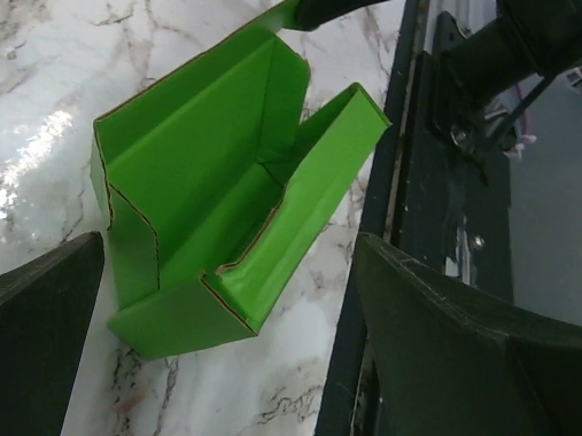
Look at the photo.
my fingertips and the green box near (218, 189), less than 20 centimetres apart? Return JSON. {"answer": true}
